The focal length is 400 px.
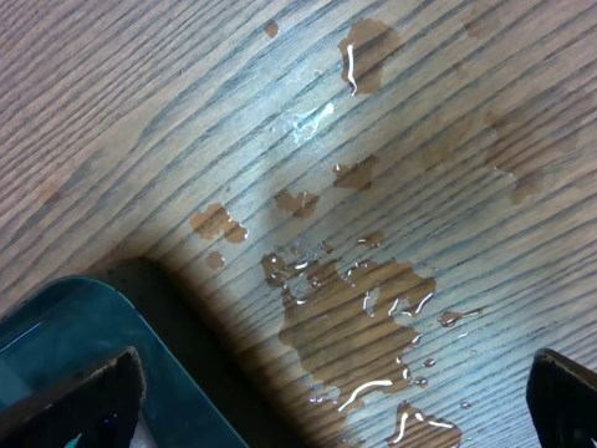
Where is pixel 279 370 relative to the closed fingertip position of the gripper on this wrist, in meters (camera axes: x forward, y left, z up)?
(0.118, 0.018, -0.042)

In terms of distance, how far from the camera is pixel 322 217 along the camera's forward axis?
0.189 metres

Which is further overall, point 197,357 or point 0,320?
point 0,320

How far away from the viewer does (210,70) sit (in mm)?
180

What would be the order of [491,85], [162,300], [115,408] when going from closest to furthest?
[115,408] < [491,85] < [162,300]

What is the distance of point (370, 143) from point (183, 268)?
109 millimetres

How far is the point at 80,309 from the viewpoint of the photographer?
21.4cm

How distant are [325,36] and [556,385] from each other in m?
0.150

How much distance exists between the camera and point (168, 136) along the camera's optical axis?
19.0 centimetres

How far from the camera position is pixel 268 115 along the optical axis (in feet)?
0.593

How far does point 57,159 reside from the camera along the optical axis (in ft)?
0.660

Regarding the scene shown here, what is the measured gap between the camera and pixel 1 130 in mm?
201

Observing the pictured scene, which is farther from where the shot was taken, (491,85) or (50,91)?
(50,91)

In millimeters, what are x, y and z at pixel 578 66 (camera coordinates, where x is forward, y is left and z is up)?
(157, -116, 65)

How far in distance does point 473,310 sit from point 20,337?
0.234 meters

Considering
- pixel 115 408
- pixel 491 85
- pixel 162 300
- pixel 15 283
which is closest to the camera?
pixel 115 408

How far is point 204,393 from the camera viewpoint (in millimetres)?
168

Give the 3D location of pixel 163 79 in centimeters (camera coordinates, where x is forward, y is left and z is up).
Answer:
(18.4, 5.9, 6.4)

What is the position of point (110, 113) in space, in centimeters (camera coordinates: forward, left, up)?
(19.1, 8.6, 5.0)

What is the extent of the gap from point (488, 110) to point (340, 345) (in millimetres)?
131

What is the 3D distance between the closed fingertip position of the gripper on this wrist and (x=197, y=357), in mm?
102

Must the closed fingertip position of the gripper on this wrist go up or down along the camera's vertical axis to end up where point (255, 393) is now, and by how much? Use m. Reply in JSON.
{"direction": "down", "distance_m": 0.053}

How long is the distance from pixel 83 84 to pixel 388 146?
0.140 metres

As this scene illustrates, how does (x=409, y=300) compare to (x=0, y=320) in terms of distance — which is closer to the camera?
(x=409, y=300)

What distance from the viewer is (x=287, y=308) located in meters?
0.203

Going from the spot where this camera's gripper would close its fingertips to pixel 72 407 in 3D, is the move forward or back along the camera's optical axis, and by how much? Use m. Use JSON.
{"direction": "back", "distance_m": 0.020}

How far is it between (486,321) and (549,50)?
0.125 metres
